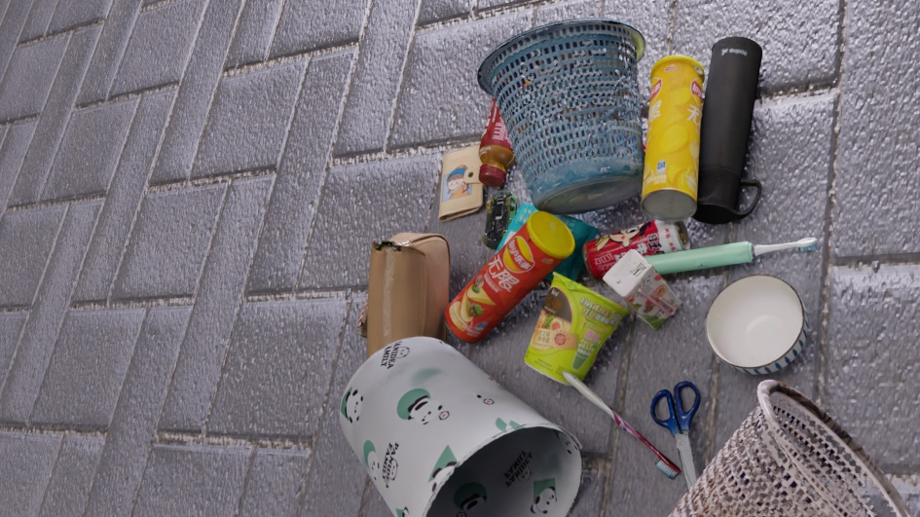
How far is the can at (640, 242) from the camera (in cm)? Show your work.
Opposite edges: (584, 262), (685, 227)
Real size across the line of sight ≈ 14.0 cm
Size in the image = √((685 − 584)² + (262 − 227)²) = 107 px
Focal length ≈ 890 px
Depth = focal length × real size / size in the image = 890 × 14.0 / 107 = 116.4 cm
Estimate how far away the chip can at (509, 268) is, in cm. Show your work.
Opposite edges: (452, 333), (563, 222)
Real size across the line of sight ≈ 21.0 cm
Size in the image = √((563 − 452)² + (333 − 222)²) = 157 px
Depth = focal length × real size / size in the image = 890 × 21.0 / 157 = 119.0 cm
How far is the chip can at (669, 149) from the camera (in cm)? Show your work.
Opposite edges: (677, 55), (668, 221)
Real size across the line of sight ≈ 21.1 cm
Size in the image = √((677 − 668)² + (221 − 55)²) = 166 px
Depth = focal length × real size / size in the image = 890 × 21.1 / 166 = 113.1 cm
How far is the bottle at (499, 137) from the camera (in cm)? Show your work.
Opposite edges: (495, 98), (495, 187)
Real size across the line of sight ≈ 13.5 cm
Size in the image = 187 − 98 = 89 px
Depth = focal length × real size / size in the image = 890 × 13.5 / 89 = 135.0 cm
